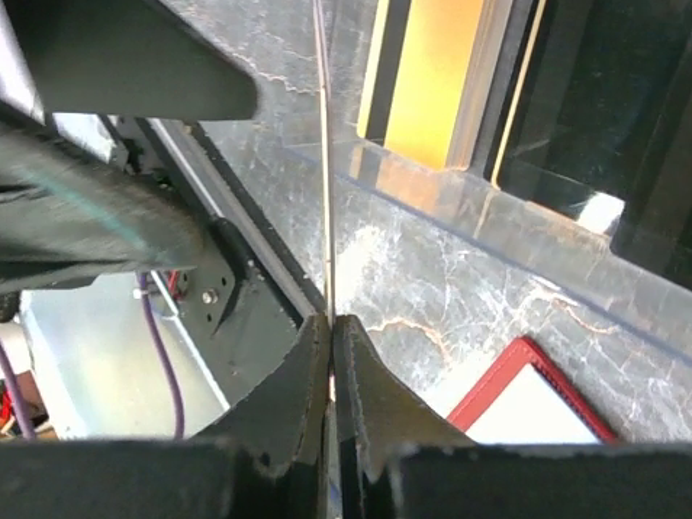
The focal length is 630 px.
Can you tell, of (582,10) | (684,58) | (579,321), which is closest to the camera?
(684,58)

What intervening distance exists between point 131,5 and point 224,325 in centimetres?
29.9

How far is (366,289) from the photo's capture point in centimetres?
33.6

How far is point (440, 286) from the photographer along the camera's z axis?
0.975 ft

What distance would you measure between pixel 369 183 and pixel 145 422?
1.321 feet

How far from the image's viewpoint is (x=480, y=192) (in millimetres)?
270

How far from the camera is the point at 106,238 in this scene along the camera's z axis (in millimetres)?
141

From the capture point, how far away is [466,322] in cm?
28.9

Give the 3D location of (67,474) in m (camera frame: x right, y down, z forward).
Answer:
(-0.015, 0.011, 0.033)

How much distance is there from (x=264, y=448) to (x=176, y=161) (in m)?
0.426

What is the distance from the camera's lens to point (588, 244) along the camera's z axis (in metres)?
0.237

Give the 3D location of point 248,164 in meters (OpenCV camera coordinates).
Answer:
(-0.062, -0.061, 0.400)

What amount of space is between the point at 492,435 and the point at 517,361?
4.1cm

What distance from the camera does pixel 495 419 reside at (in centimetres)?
27.9

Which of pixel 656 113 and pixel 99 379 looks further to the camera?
pixel 99 379

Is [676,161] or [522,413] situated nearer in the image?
[676,161]

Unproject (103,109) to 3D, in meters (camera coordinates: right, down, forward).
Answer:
(-0.079, -0.049, 0.202)

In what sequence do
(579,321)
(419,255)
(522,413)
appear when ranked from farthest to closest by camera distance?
(419,255) → (522,413) → (579,321)

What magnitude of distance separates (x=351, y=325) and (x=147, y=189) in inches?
2.15

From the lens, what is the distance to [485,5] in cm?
23.2

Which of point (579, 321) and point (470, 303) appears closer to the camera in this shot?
point (579, 321)

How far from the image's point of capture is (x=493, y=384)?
27.8 cm

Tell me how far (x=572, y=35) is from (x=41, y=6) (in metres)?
0.174
